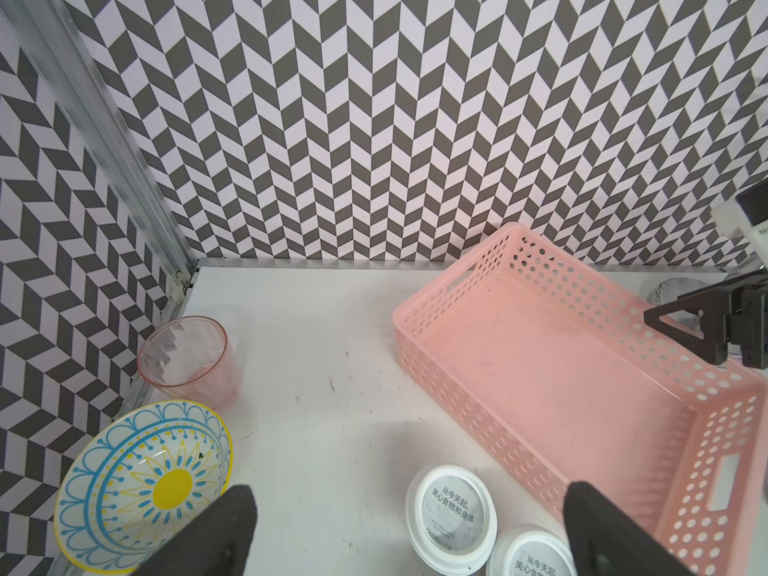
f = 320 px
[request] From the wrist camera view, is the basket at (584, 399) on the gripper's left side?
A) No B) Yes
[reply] A
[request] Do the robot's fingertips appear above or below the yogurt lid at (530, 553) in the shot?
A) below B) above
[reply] B
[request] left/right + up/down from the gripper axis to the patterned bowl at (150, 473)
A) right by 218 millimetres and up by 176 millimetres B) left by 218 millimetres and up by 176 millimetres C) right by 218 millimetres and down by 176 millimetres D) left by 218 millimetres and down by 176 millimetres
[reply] D
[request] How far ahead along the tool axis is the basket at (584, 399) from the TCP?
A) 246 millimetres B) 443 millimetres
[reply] A
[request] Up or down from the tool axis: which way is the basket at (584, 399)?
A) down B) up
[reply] A
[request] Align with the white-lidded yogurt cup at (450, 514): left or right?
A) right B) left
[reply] A
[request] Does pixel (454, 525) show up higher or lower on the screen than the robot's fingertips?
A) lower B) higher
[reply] A
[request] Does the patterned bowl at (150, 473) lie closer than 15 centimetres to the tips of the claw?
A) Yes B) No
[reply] B
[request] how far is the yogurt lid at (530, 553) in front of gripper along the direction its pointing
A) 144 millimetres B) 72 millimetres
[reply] B
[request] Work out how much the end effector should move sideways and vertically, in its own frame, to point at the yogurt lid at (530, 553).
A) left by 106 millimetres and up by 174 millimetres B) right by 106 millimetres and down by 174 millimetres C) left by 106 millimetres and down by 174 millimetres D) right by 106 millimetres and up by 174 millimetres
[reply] B
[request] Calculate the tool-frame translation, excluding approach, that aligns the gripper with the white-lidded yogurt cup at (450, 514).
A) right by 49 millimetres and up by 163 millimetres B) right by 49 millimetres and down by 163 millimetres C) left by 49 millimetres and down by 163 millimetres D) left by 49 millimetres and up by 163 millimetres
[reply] B
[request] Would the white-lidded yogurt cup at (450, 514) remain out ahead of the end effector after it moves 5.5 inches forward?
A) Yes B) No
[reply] B
